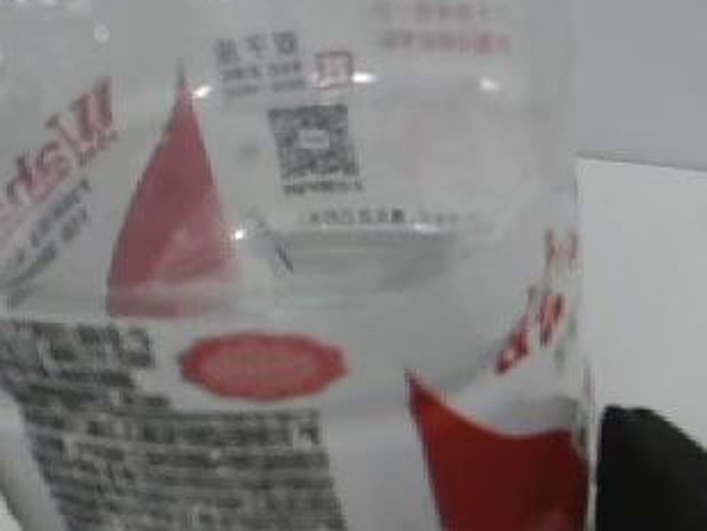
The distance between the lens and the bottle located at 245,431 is 9.8 centimetres.
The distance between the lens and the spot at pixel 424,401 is 9.9 centimetres.
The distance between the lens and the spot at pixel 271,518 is 10.4 centimetres.
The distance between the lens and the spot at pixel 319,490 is 10.2 centimetres.
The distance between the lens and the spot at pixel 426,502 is 10.5 centimetres.
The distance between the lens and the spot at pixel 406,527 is 10.6 centimetres.
